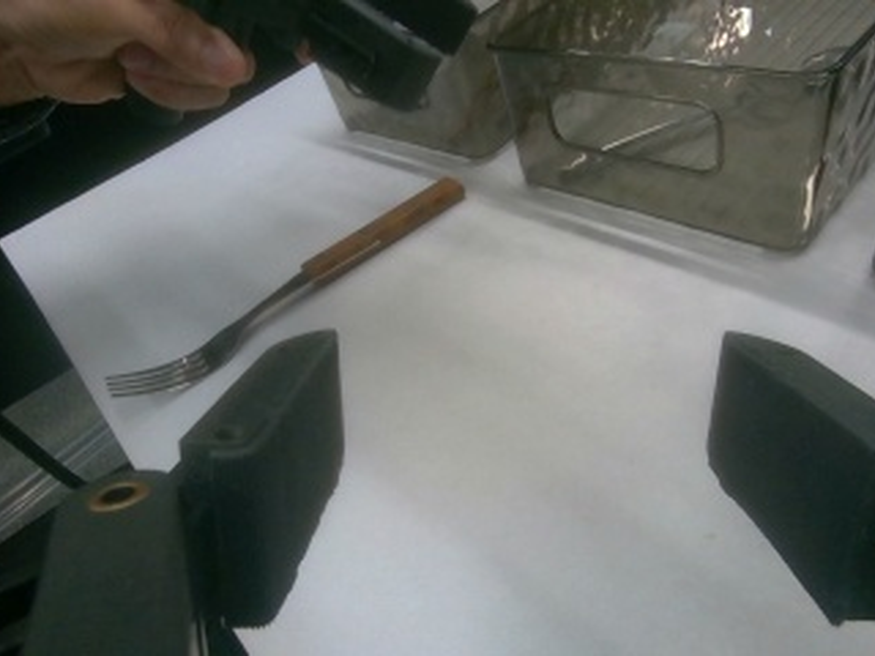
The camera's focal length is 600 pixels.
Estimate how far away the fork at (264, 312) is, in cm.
30.4
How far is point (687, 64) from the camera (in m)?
0.212
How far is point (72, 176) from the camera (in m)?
0.985
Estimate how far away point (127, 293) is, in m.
0.353
